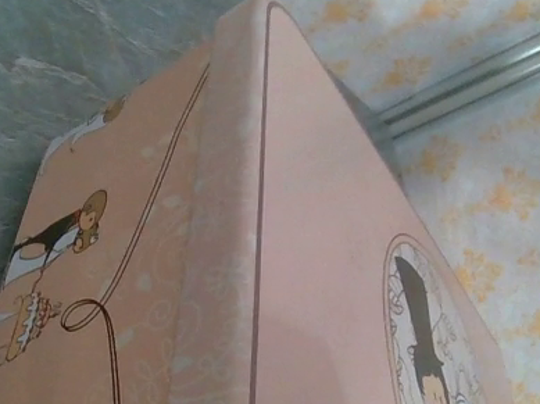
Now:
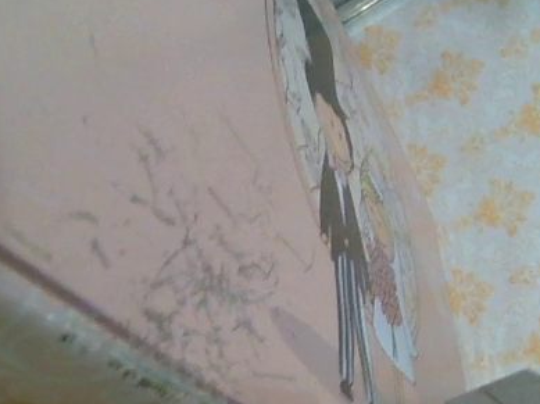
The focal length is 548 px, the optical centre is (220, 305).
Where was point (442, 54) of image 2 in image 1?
[504, 170]
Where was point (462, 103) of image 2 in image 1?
[522, 218]
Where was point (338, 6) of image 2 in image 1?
[406, 115]
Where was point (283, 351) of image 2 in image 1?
out of view
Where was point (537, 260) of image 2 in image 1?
out of view
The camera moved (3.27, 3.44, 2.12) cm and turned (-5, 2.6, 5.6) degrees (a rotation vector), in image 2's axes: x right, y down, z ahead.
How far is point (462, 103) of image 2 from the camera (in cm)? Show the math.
Same point in image 1: (522, 218)
Lens distortion: small
Corrected for the turn = (522, 218) rotated by (5, -2.6, -5.6) degrees = (484, 143)
Parallax in y = 143 - 103 = 40 px
Pixels from centre = 143 - 305 = -162 px
Depth = (focal length · move down - pixels from centre · move ahead) / parallax = (548 · 3.44 - (-162) · 2.12) / 40 = (1885.12 - (-343.44)) / 40 = 2228.56 / 40 = 55.7 cm
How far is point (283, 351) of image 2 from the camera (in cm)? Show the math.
Same point in image 1: out of view, so can't triangulate
Depth by eye ≈ 8.7 cm
